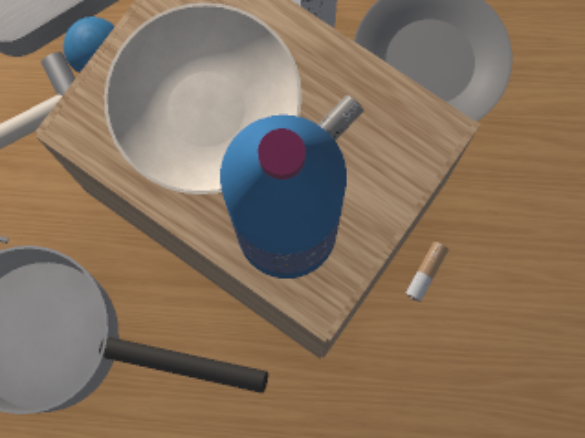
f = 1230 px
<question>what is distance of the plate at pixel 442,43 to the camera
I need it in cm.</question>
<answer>Around 139 centimetres</answer>
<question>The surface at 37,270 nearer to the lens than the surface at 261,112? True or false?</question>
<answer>False</answer>
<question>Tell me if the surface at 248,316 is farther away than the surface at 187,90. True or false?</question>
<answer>True</answer>
